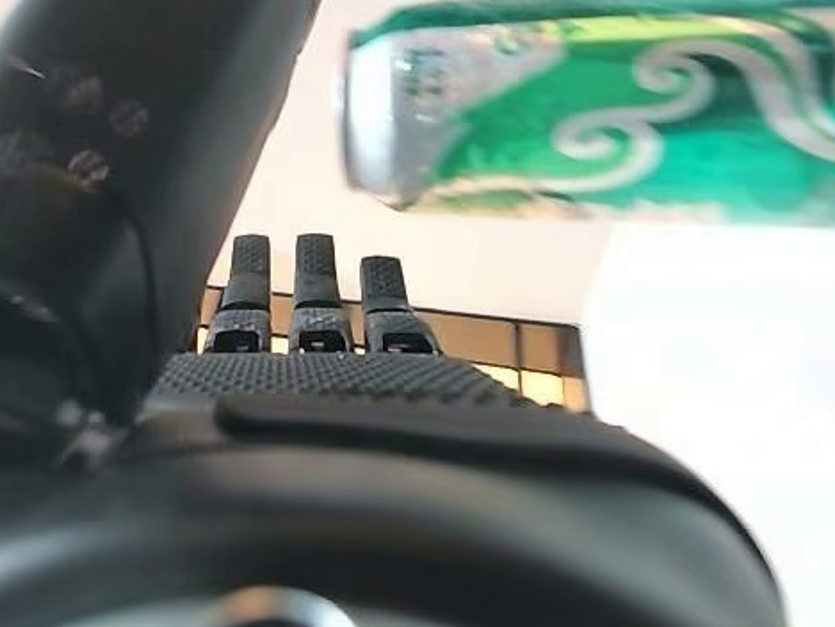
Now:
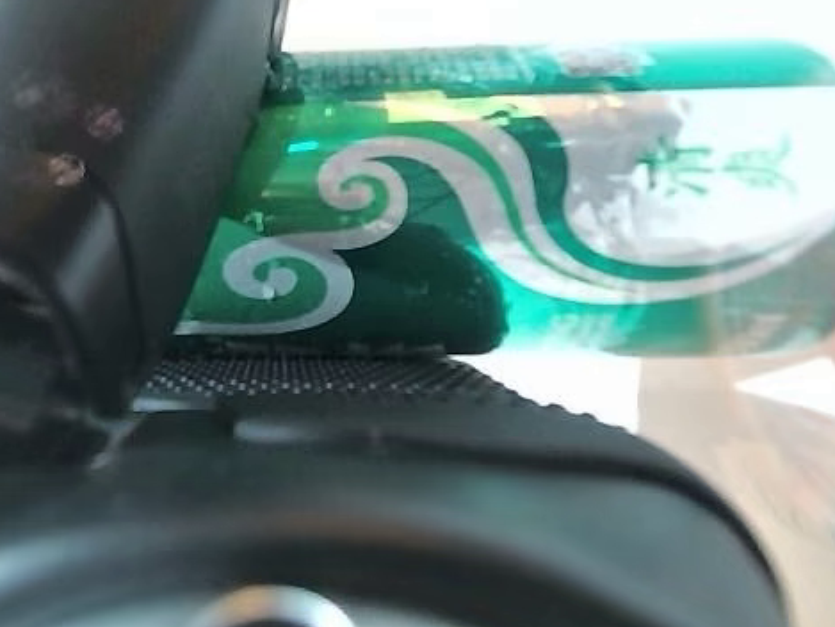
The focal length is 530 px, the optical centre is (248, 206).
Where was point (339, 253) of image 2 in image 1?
[651, 125]
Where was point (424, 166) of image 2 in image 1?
[725, 61]
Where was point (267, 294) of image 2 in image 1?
[588, 155]
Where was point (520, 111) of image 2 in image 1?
[807, 21]
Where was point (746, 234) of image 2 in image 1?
out of view
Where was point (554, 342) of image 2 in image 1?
[817, 199]
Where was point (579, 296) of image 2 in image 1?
out of view
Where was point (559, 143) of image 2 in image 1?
out of view
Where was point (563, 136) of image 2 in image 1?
out of view
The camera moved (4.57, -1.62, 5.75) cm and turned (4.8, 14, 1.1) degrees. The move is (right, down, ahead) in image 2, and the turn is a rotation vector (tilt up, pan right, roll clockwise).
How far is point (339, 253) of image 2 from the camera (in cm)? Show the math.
Same point in image 1: (651, 125)
Lens distortion: small
With the camera's turn undone = (651, 125) rotated by (-4.8, -14, -1.1) degrees = (472, 172)
Parallax in x = 472 − 339 = 133 px
Pixels from centre = 472 − 248 = 224 px
Depth = (focal length × move right − pixels from centre × move ahead) / parallax = (530 × 4.57 − 224 × 5.75) / 133 = (2422.1 − 1288) / 133 = 1134.1 / 133 = 8.5 cm
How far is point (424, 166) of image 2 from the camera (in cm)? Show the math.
Same point in image 1: (725, 61)
Lens distortion: small
With the camera's turn undone = (725, 61) rotated by (-4.8, -14, -1.1) degrees = (522, 120)
Parallax in x = 522 − 424 = 98 px
Pixels from centre = 522 − 248 = 274 px
Depth = (focal length × move right − pixels from centre × move ahead) / parallax = (530 × 4.57 − 274 × 5.75) / 98 = (2422.1 − 1575.5) / 98 = 846.6 / 98 = 8.6 cm
